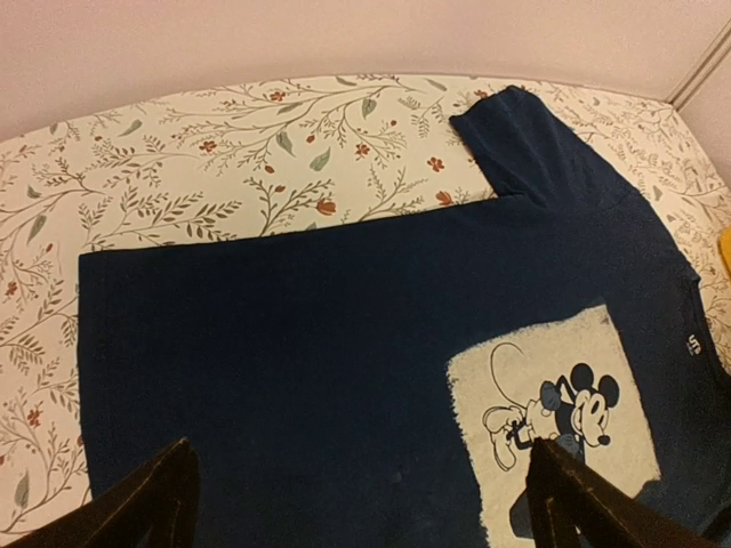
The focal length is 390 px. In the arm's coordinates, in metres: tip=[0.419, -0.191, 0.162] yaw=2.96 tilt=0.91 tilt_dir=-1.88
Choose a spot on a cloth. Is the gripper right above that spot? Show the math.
Cloth: at (361, 377)
Where the gripper would land: (325, 452)
Error right in the picture ~ 0.024 m
Error up in the picture ~ 0.052 m
Picture right, in the arm's axes = (cos(yaw), sin(yaw)) = (cos(2.96), sin(2.96)) = (-0.984, 0.181)
Picture up, in the arm's axes = (-sin(yaw), cos(yaw)) = (-0.181, -0.984)
Move = error right * picture right + error up * picture up = 0.024 * (-0.984, 0.181) + 0.052 * (-0.181, -0.984) = (-0.033, -0.047) m
Target = tip + move = (0.419, -0.191) + (-0.033, -0.047) = (0.386, -0.238) m
Length of the move = sqrt((-0.033)**2 + (-0.047)**2) = 0.057 m
Lined up (within 0.02 m)? 0.057 >= 0.02, so no
